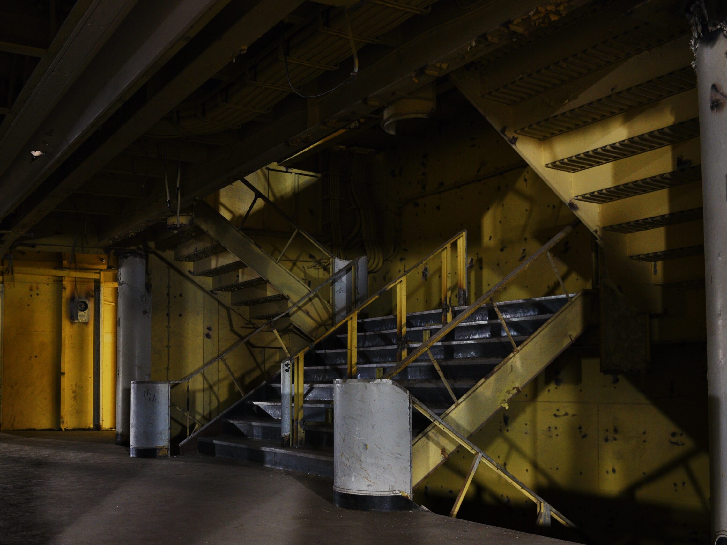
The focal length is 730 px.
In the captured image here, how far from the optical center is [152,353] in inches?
394

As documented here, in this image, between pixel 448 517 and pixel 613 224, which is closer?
pixel 448 517

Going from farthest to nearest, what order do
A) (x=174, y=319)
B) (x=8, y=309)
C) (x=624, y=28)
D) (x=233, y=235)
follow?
(x=8, y=309) → (x=174, y=319) → (x=233, y=235) → (x=624, y=28)

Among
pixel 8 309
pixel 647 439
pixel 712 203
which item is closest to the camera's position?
pixel 712 203

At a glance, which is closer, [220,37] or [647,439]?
[220,37]

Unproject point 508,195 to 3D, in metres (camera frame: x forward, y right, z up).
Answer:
(8.22, 1.64, 0.88)

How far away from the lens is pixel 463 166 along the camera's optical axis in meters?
8.90

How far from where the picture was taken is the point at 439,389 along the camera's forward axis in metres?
6.18

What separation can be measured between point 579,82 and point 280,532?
135 inches

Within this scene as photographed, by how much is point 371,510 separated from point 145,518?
4.56 ft

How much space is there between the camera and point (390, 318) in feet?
27.8

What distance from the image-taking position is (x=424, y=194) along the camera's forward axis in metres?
9.55

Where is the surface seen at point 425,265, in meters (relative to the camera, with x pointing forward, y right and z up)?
(9.52, 0.81, 0.10)

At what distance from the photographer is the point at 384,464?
450 cm

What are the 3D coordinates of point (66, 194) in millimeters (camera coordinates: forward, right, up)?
(7144, -2903, 763)

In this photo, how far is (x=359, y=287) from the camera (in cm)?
956

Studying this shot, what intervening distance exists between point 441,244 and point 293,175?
289 cm

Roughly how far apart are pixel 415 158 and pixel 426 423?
15.6ft

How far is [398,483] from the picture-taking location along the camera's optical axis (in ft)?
14.8

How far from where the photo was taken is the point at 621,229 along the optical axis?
5455 mm

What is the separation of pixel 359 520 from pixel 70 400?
9.65 metres

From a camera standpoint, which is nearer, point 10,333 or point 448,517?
point 448,517

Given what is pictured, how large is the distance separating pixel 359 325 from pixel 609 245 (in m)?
4.13
